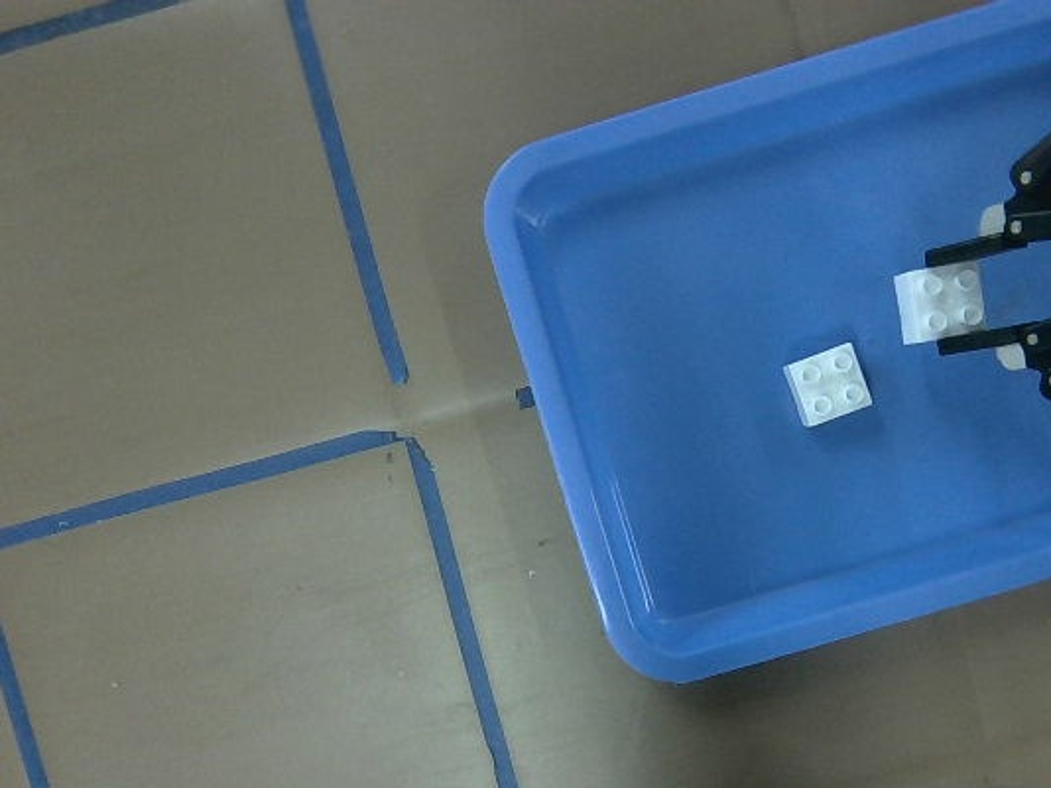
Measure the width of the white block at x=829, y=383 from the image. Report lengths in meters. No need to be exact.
I'd put it at 0.03 m.
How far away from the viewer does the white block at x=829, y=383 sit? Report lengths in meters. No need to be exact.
Looks like 0.44 m.
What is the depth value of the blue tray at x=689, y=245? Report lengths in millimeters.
Its depth is about 458 mm.
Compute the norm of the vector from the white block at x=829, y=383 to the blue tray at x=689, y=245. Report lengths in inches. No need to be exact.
Approximately 4 in.
